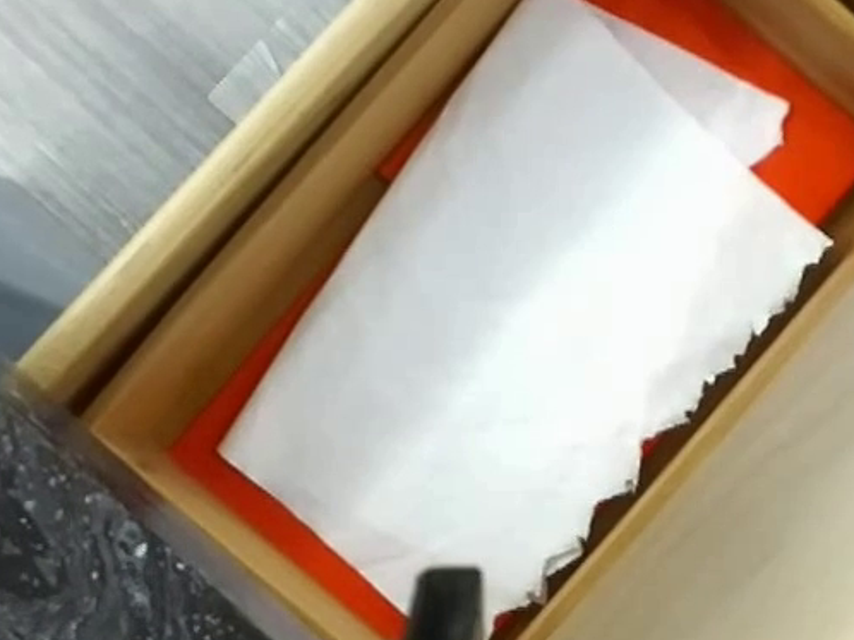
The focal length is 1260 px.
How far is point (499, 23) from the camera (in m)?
0.426
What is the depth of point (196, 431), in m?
0.432
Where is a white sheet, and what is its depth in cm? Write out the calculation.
Pixel: (573, 261)
Endpoints: (328, 541), (686, 114)
Apparent span = sqrt((686 - 328)**2 + (541 - 114)**2) = 557 px
Real span ~ 19.1 cm
Distance from the camera = focal length * real span / apparent span = 1260 * 19.1 / 557 = 43.2 cm
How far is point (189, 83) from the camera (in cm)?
115.3
